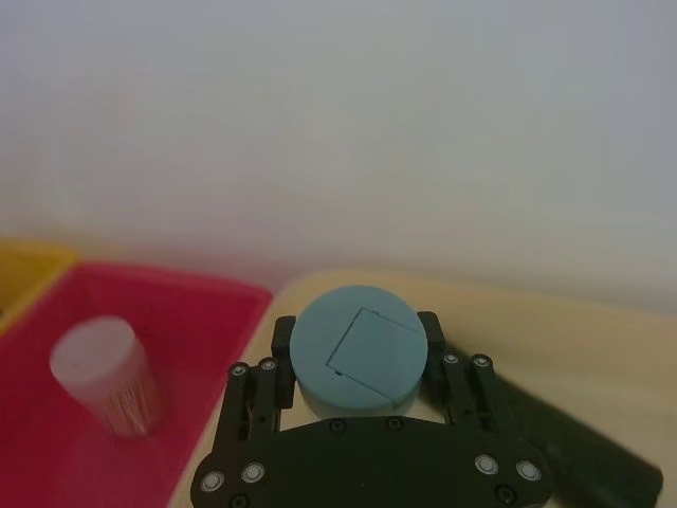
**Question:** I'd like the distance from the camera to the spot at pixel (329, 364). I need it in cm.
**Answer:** 14.7 cm from the camera.

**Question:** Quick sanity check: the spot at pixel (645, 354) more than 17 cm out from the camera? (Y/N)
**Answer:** Y

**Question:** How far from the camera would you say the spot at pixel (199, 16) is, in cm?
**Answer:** About 25.0 cm.

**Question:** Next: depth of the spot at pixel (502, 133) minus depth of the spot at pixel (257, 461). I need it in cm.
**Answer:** Roughly 15.6 cm farther from the camera.

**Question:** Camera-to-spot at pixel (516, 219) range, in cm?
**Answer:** I'd say 29.8 cm.

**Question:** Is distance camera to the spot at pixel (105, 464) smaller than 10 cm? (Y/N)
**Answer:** N

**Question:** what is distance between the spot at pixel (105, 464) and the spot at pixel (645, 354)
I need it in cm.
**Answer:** The distance is about 38.6 cm.

